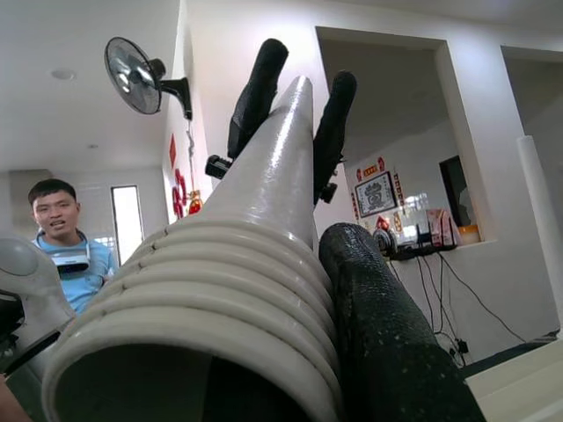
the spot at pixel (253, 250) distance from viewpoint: 6.8cm
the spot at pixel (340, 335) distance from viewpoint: 6.6cm
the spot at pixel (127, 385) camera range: 7.8cm
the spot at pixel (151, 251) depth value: 7.3cm
